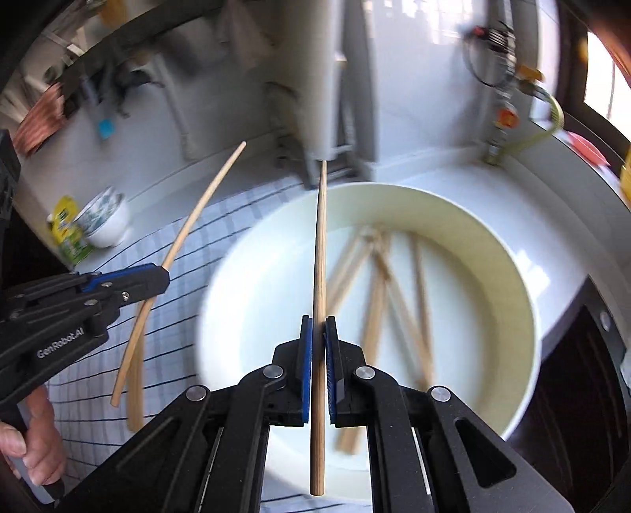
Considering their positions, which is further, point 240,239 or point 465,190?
point 465,190

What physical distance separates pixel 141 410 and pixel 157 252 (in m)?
0.27

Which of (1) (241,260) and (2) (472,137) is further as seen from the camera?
(2) (472,137)

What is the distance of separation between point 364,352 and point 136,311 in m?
0.34

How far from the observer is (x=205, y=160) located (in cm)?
46.9

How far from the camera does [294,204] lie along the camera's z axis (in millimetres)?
251

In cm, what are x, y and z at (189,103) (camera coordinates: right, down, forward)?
(-26.0, -34.0, 36.0)

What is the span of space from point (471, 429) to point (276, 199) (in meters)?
0.36

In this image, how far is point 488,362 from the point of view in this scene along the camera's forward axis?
6.84 inches

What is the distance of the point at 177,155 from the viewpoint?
438 millimetres

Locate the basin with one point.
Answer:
[525, 300]

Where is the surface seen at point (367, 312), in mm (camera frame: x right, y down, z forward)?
(48, 41, 226)

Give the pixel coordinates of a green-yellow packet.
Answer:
[67,233]

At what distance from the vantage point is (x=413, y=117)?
0.30 meters

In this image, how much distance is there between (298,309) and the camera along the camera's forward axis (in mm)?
239

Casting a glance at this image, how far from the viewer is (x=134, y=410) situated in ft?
0.67

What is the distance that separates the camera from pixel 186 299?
0.975 ft

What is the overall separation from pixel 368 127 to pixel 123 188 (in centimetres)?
55.2

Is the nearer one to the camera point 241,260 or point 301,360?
point 301,360
